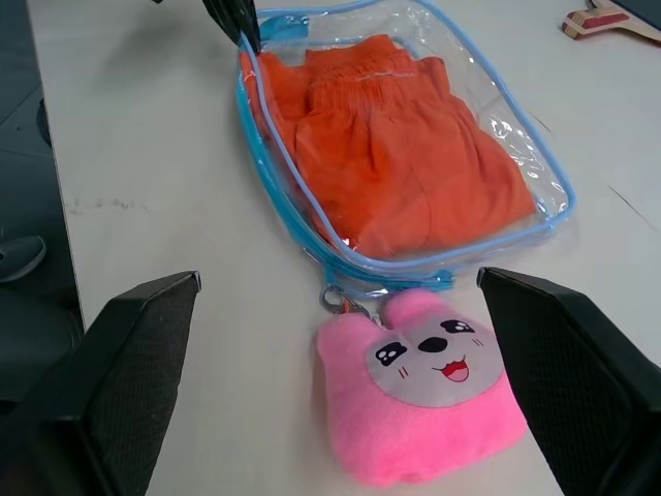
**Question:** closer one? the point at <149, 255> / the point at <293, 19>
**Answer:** The point at <149, 255>.

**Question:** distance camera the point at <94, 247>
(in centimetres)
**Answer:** About 24.8 centimeters.

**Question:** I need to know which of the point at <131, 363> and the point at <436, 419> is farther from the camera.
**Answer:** The point at <436, 419>.

